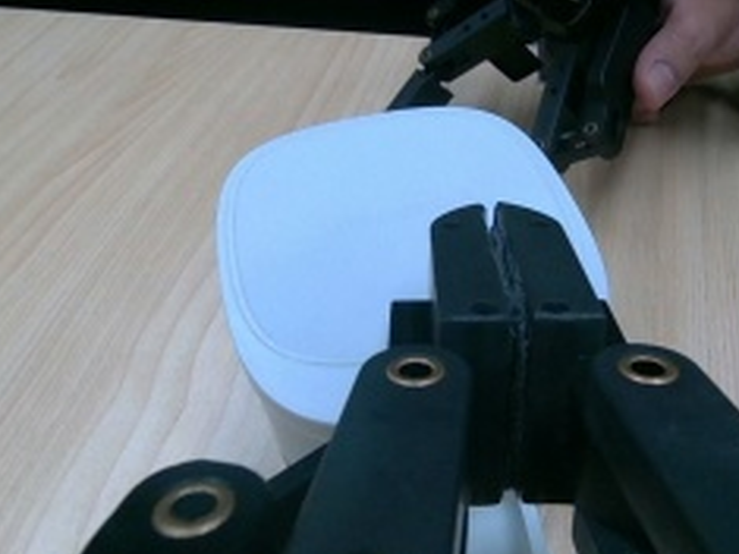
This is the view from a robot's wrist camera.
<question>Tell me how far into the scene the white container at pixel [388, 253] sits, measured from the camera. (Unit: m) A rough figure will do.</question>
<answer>Depth: 0.13 m.</answer>
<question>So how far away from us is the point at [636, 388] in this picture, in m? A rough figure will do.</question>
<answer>Roughly 0.07 m.</answer>
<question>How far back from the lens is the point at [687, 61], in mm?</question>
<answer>285 mm, roughly.</answer>
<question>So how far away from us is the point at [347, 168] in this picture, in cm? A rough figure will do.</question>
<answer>I'd estimate 14 cm.</answer>
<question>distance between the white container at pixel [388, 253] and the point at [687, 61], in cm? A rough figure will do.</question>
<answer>Straight line: 23 cm.</answer>
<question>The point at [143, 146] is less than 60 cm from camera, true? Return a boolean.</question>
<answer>True</answer>
